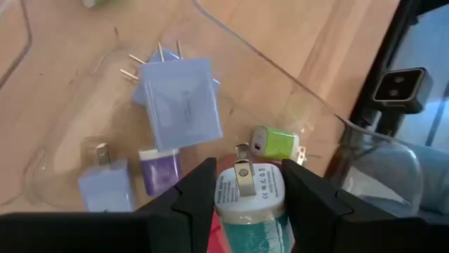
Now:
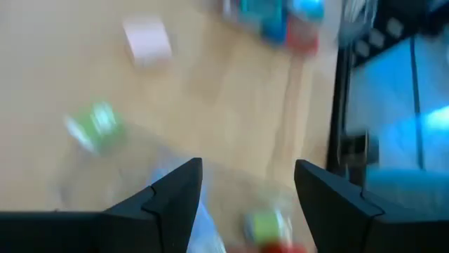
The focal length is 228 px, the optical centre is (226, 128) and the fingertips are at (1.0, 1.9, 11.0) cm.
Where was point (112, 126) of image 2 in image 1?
out of view
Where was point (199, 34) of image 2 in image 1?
out of view
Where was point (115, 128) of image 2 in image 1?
out of view
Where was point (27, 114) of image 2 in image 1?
out of view
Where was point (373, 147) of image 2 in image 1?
[424, 92]
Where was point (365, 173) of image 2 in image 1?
[401, 121]
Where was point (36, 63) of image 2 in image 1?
out of view
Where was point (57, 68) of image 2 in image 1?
out of view
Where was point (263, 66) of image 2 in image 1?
out of view
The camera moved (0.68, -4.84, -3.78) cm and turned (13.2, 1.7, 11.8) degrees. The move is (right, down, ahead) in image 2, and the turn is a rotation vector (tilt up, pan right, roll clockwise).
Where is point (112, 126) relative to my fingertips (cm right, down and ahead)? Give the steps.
Match in image 1: out of view, so can't triangulate
Estimated depth ≈ 21.1 cm
Right of the camera = (x - centre x) · depth / focal length = (112 - 226) · 21.1 / 228 = -10.6 cm
Down from the camera = (y - centre y) · depth / focal length = (126 - 128) · 21.1 / 228 = -0.2 cm
Offset = (right, down, depth) - fingertips = (-10.6, -0.2, 21.1) - (1.0, 1.9, 11.0) = (-11.6, -2.1, 10.1) cm
Would the fingertips close on that exact spot? no
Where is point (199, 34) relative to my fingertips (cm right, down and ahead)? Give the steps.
Match in image 1: out of view, so can't triangulate
Estimated depth ≈ 31.1 cm
Right of the camera ≈ -3.7 cm
Down from the camera ≈ -13.0 cm
Offset = (right, down, depth) - fingertips = (-3.7, -13.0, 31.1) - (1.0, 1.9, 11.0) = (-4.7, -14.9, 20.1) cm
Would the fingertips close on that exact spot? no
